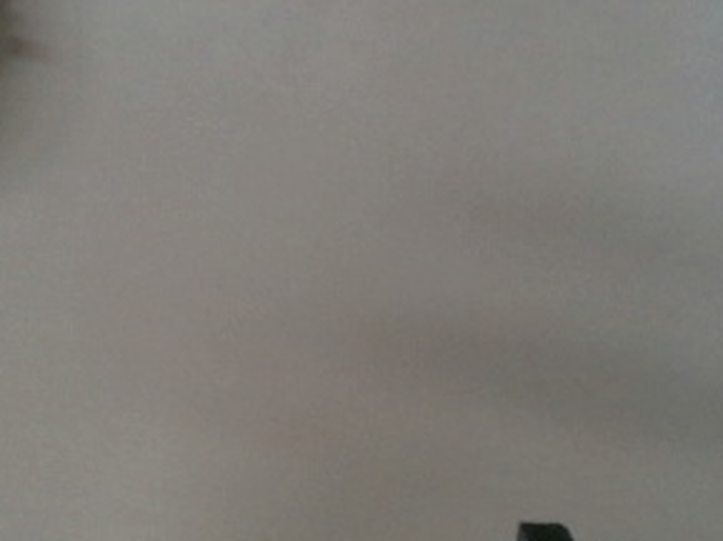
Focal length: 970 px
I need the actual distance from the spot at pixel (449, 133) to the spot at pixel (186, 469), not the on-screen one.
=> 28.4 centimetres.
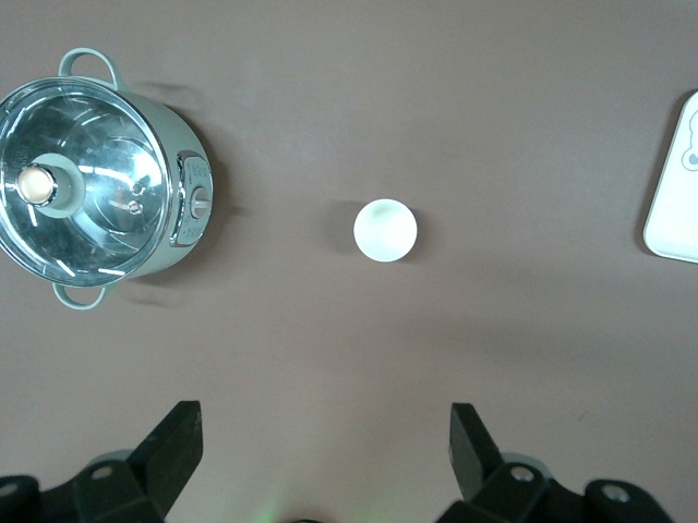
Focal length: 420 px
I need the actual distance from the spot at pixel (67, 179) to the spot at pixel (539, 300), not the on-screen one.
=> 61.0 centimetres.
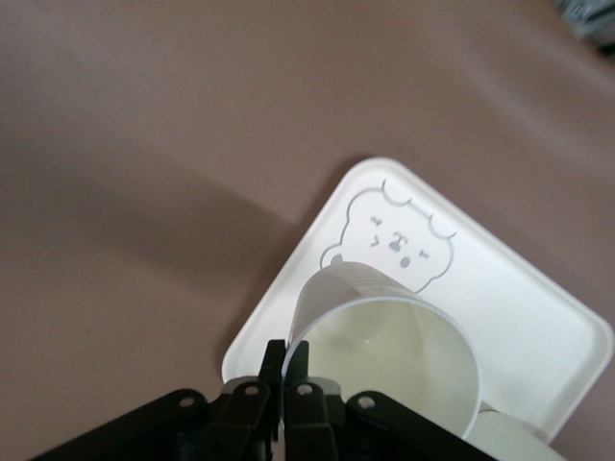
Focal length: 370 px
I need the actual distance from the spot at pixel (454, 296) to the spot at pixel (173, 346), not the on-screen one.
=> 23.0 centimetres.
